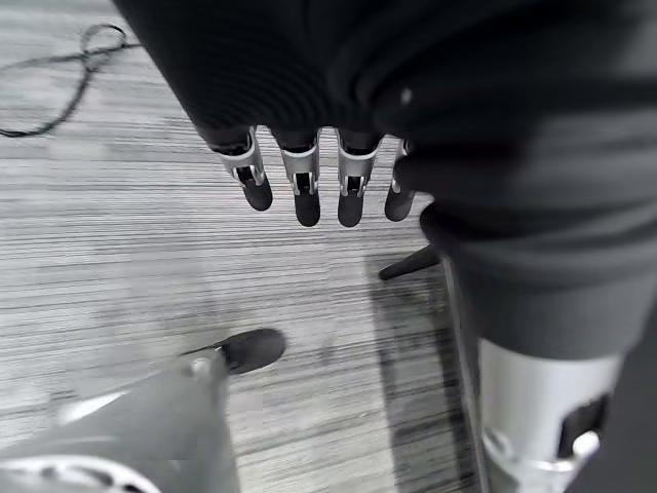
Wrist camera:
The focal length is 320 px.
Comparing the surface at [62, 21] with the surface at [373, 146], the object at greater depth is the surface at [62, 21].
